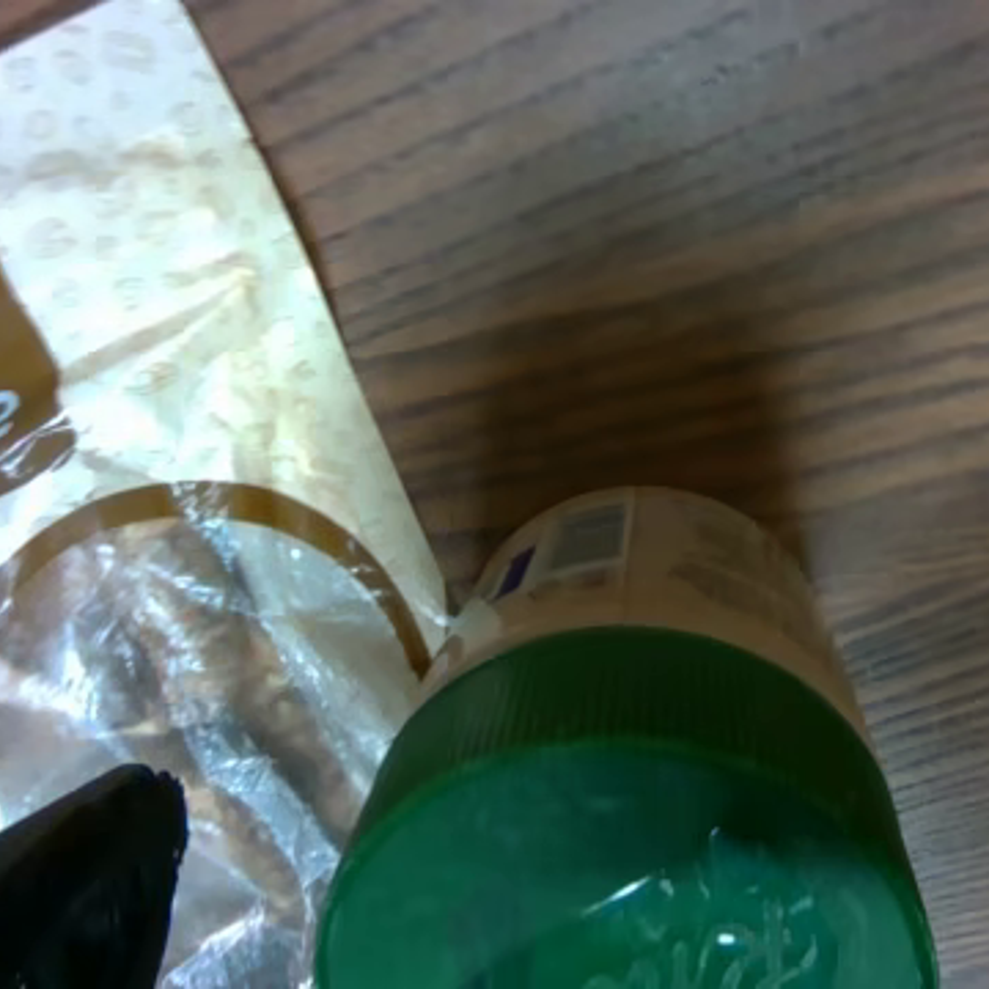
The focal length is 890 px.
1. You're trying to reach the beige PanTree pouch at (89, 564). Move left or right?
left
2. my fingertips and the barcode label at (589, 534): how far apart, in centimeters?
about 4.9cm
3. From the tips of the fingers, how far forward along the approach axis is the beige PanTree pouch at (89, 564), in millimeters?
about 56mm
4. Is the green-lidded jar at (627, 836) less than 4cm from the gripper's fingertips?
yep
